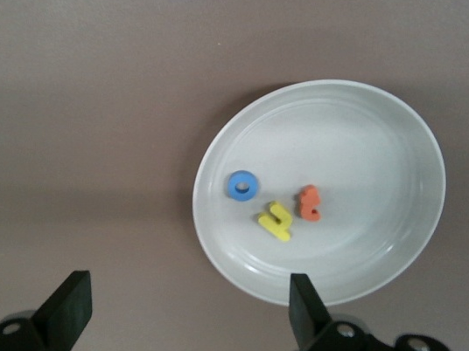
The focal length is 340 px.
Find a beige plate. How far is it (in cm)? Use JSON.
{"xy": [372, 131], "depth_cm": 26.5}
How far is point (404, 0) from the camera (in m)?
0.24
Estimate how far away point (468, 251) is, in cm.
30.7
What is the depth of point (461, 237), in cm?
30.3
